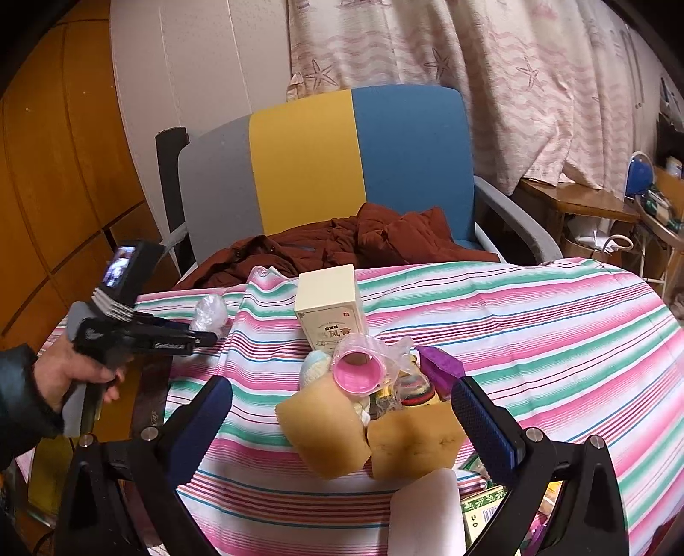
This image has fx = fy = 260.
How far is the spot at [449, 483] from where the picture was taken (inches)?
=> ~5.0 in
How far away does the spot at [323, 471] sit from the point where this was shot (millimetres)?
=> ~141 mm
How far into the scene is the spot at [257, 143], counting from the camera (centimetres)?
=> ~76.5 cm
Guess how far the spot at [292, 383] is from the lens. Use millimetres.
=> ~268 mm
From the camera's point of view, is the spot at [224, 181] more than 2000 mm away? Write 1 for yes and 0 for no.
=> 0
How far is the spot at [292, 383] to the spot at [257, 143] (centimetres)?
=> ~83.5 cm
